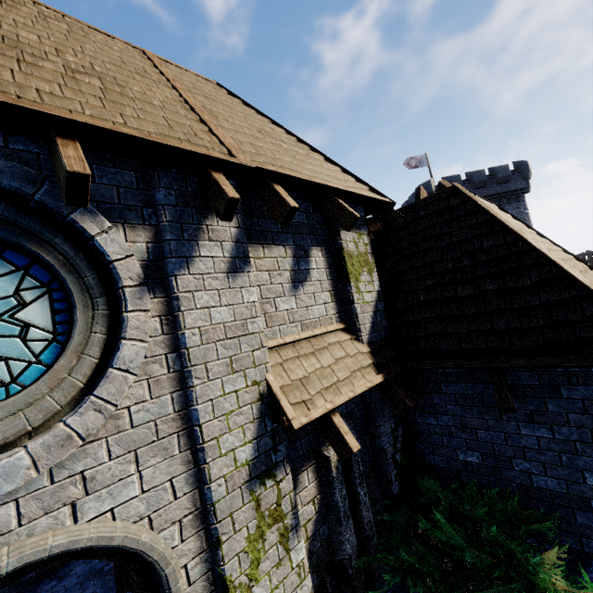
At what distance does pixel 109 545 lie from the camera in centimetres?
223

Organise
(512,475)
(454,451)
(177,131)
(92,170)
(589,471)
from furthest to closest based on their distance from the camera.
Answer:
(454,451) > (512,475) > (589,471) > (177,131) > (92,170)

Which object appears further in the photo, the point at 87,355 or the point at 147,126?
the point at 147,126

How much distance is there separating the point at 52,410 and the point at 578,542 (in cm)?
648

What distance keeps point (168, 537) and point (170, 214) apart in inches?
119

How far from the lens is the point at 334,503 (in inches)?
157

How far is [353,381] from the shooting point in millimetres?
4188

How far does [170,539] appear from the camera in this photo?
262 cm

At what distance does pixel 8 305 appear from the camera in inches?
94.0

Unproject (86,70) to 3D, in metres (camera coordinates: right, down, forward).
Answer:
(-2.31, -2.48, 3.27)

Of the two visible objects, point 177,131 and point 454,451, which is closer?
point 177,131

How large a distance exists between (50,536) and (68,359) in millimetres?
1241

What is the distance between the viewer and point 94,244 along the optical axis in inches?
104

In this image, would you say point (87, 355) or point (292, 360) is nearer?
point (87, 355)

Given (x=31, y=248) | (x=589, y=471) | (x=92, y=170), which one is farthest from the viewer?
(x=589, y=471)

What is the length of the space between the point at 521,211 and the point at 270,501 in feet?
127

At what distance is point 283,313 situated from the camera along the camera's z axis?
4133mm

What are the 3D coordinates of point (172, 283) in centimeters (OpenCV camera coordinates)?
(-124, -13, 298)

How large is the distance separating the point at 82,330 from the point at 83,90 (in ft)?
7.62

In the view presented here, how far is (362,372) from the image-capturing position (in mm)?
4422

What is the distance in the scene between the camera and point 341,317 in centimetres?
499

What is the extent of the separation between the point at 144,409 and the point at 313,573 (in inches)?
120

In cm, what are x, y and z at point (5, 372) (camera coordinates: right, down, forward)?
(-226, 59, 230)
